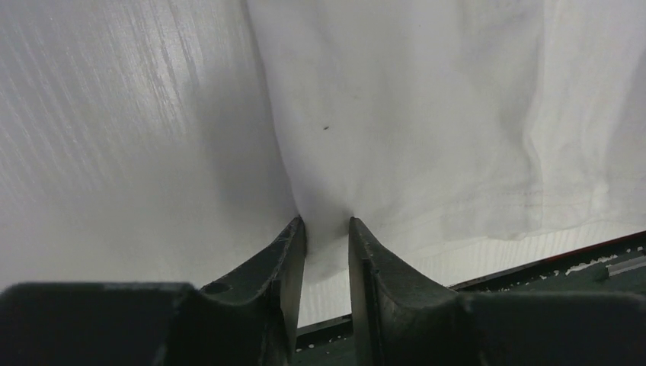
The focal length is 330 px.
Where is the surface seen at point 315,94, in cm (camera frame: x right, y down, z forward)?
(-0.5, -3.4, 12.4)

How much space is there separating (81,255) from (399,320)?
0.136 m

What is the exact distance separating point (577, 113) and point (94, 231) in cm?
22.1

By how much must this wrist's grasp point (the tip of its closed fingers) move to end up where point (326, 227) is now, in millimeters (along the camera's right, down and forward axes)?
(0, 2, 1)

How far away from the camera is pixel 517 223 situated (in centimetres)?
17.8

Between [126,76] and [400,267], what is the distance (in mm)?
105

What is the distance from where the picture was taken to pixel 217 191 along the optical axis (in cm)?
13.2

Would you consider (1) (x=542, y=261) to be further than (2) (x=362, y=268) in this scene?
Yes

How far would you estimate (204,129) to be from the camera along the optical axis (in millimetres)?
120

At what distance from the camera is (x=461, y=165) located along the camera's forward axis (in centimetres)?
15.6

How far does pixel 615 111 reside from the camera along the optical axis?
16.5 centimetres

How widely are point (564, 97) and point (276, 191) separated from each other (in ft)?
0.460

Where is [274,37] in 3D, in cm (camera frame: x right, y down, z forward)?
(-1.9, -5.1, 11.2)

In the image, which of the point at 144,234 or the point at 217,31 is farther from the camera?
the point at 144,234

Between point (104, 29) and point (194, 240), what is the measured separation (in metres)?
0.082

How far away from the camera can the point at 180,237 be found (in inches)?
5.41

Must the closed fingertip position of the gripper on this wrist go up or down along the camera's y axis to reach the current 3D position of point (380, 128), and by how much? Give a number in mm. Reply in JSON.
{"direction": "up", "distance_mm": 41}

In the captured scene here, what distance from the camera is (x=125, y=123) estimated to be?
0.369ft

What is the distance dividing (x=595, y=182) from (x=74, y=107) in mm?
247

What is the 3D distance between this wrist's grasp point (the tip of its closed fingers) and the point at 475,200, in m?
0.079

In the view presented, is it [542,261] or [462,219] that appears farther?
[542,261]

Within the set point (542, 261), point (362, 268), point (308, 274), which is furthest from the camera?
point (542, 261)

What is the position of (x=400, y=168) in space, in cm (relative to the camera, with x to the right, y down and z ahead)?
(3.2, -0.8, 14.8)

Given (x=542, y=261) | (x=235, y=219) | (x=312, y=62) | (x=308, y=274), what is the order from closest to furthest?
(x=312, y=62)
(x=235, y=219)
(x=308, y=274)
(x=542, y=261)

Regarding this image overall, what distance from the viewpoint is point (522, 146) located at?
0.160 meters

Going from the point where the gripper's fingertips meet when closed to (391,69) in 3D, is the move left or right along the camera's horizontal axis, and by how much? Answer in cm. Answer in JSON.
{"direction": "right", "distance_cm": 2.6}

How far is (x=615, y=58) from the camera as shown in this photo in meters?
0.151
